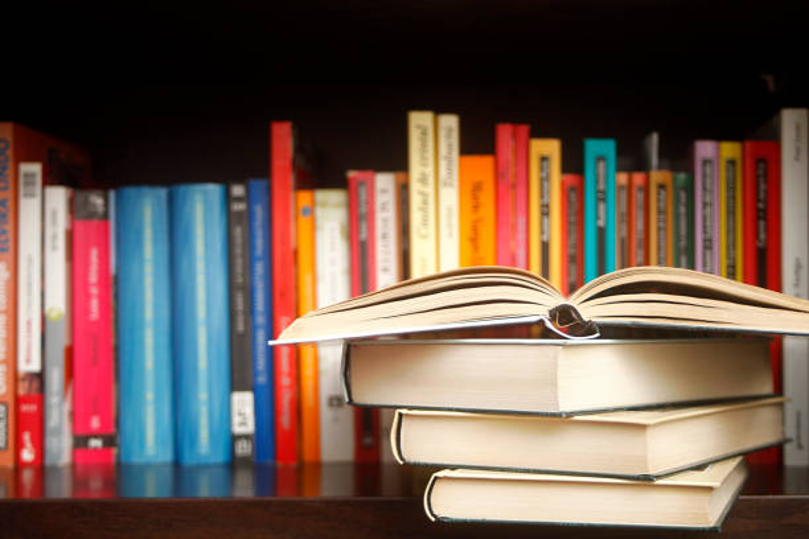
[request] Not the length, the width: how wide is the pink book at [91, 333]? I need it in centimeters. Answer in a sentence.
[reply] To grasp the pink book at [91, 333], the gripper must open about 2.6 cm.
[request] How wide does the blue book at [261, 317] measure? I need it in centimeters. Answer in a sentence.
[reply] The blue book at [261, 317] has a width of 1.3 cm.
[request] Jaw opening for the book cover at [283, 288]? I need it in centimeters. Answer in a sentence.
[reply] The book cover at [283, 288] has a width of 1.4 cm.
